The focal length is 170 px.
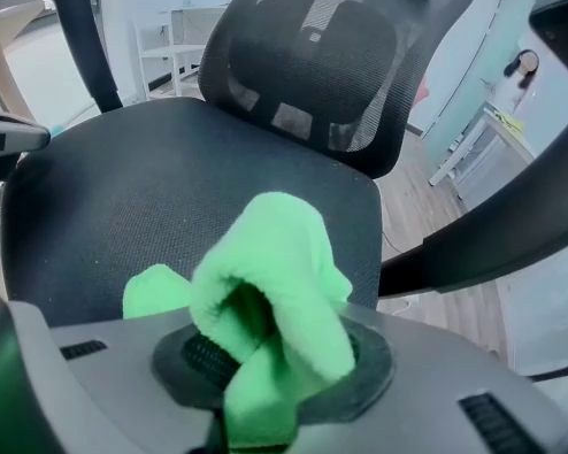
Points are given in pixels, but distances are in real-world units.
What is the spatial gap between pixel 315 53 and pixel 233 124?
20.2 centimetres

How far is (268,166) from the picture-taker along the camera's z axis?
0.693 feet

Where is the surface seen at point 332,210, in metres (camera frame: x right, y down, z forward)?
(0.054, -0.017, 0.185)

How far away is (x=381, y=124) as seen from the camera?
0.247m

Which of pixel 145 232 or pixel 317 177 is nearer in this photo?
pixel 145 232

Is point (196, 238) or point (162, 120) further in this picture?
point (162, 120)

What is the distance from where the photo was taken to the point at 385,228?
891mm

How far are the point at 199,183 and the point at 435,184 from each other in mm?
1820

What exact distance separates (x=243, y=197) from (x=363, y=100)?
268mm

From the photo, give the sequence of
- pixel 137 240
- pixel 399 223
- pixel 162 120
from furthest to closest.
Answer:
pixel 399 223 → pixel 162 120 → pixel 137 240

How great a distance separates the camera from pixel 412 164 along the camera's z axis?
1348mm

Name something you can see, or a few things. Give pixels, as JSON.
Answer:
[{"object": "bright green cloth", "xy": [275, 278]}]

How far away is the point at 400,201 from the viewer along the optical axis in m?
1.030

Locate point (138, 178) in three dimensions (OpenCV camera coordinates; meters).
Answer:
(-0.160, -0.050, 0.149)

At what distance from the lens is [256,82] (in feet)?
0.968

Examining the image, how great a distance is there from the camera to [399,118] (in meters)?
0.224

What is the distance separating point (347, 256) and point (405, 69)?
12.43 inches

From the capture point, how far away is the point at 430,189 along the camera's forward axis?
1.219m
